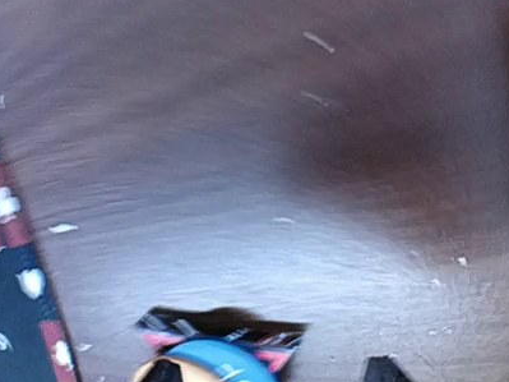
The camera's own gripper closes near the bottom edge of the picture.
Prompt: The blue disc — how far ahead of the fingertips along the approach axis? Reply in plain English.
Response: 1.5 inches ahead.

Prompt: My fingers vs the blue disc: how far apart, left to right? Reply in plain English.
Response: About 0.3 inches left.

